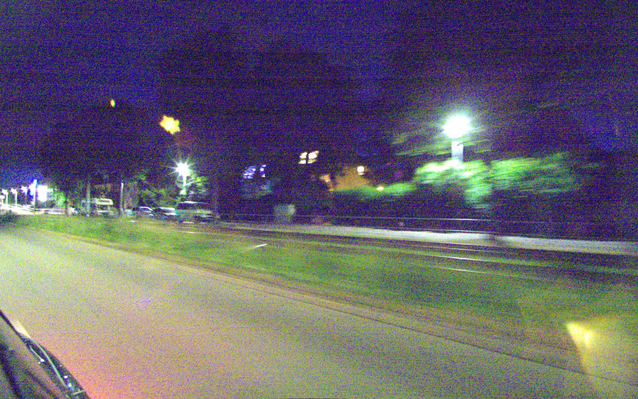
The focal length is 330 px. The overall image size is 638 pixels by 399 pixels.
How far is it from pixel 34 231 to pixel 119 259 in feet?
53.1

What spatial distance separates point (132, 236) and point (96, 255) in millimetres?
1402

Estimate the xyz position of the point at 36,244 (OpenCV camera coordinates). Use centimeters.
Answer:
(-1191, 191, 1425)

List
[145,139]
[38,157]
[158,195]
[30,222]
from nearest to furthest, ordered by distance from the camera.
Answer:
[30,222]
[145,139]
[158,195]
[38,157]

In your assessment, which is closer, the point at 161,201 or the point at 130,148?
the point at 130,148

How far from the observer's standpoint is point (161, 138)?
47.9 metres

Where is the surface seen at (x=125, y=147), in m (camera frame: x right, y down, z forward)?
(-20.74, -5.49, 36.46)

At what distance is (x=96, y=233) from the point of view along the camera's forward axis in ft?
46.7

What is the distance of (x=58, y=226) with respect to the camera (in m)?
18.9

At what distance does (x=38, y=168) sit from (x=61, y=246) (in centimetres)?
5048

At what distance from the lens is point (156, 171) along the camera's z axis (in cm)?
4736

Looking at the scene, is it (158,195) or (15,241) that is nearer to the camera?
(15,241)

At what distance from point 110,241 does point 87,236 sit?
302cm

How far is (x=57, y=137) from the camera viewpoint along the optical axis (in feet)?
171

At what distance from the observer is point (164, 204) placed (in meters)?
45.9

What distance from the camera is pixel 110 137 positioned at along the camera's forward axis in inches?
1470

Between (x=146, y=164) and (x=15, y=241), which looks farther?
(x=146, y=164)

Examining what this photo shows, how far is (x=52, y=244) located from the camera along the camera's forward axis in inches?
542

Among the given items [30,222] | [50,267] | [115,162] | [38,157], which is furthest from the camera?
[38,157]

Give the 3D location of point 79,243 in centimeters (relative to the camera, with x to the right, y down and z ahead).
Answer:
(-922, 173, 1305)

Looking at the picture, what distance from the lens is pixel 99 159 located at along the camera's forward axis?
36.1m

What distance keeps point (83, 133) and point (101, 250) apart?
34378mm

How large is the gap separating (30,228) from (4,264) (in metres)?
17.9
